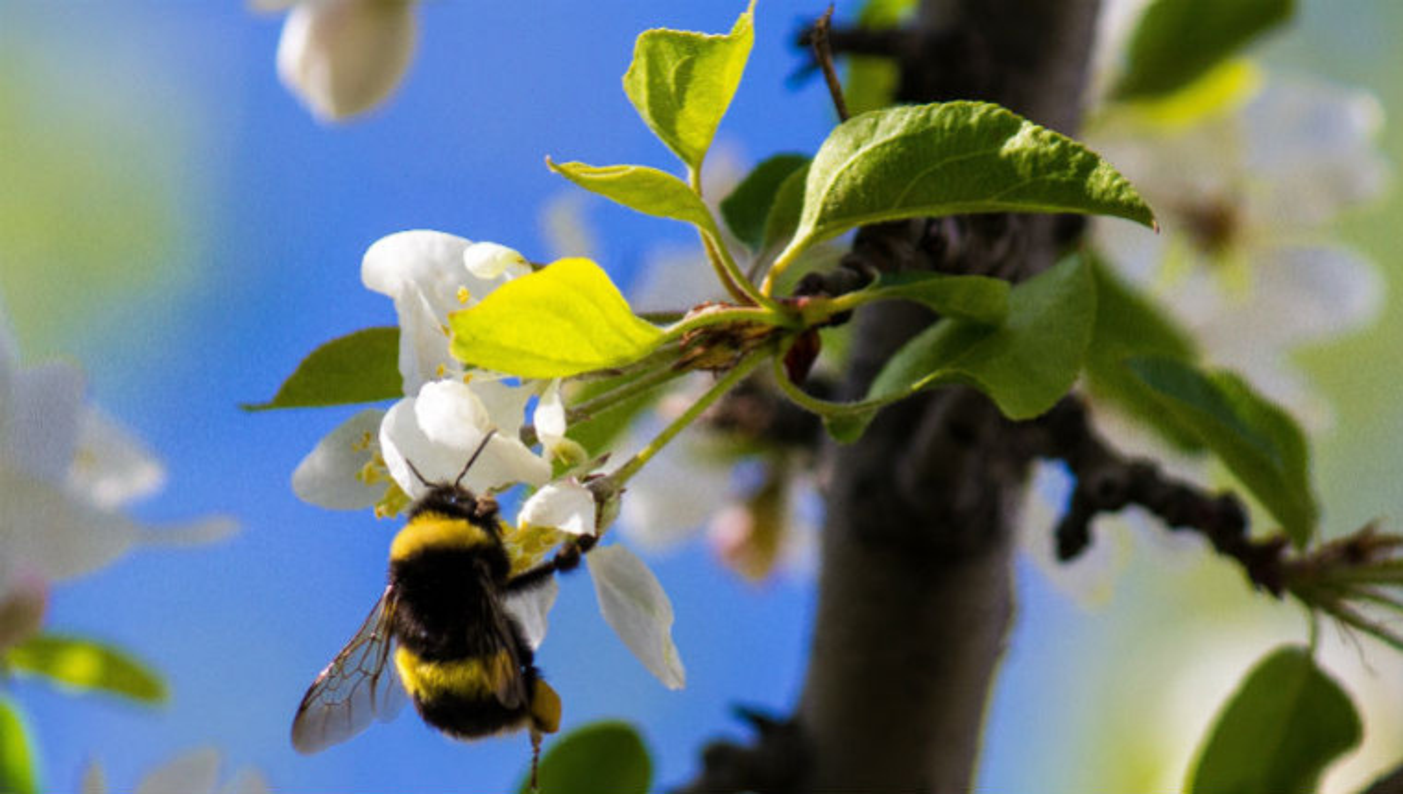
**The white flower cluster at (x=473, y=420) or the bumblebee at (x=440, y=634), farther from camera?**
the bumblebee

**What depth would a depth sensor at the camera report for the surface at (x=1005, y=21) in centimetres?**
22.2cm

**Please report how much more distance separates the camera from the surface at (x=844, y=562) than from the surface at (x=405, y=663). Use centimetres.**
4.1cm

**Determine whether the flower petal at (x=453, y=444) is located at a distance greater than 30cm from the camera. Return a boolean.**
false

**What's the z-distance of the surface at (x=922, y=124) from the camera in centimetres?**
14.2cm

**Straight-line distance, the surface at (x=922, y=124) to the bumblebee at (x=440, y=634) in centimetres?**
5.6cm

